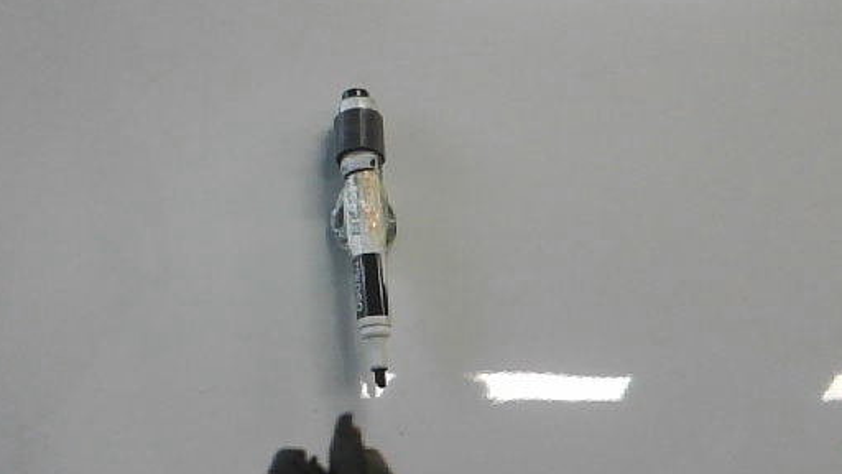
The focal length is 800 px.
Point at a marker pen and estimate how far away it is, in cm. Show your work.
Position in the image: (367, 237)
Endpoints: (363, 89), (363, 364)
Size in pixels = 364 - 89 = 275 px
Physical size ~ 12.5 cm
Distance from the camera = focal length * physical size / size in pixels = 800 * 12.5 / 275 = 36.4 cm
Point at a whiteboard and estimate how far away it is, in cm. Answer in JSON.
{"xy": [51, 211], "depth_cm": 38.0}
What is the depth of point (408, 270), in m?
0.382
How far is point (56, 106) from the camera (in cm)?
38.8
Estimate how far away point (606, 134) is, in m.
0.395
